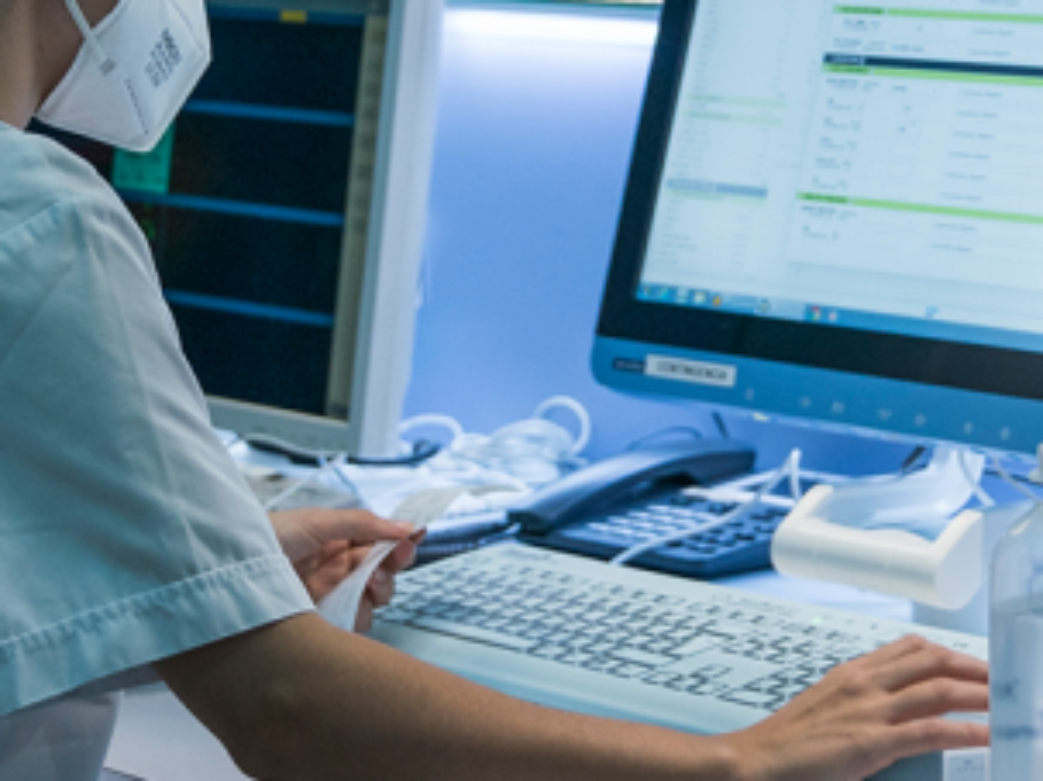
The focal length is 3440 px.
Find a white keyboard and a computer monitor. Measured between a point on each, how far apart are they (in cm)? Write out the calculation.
White keyboard: at (628, 641), depth ≈ 219.3 cm
Computer monitor: at (958, 135), depth ≈ 232.3 cm
Gap across the image ≈ 39.4 cm
Depth gap = 232.3 - 219.3 = 13.0 cm
Straight-line distance = √(gap across the image² + depth gap²) = √(39.4² + 13.0²) = 41.5 cm
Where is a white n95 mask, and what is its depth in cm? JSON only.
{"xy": [135, 49], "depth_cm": 217.5}
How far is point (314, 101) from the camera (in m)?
2.60
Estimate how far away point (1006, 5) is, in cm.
231.4
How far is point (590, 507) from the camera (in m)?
2.52
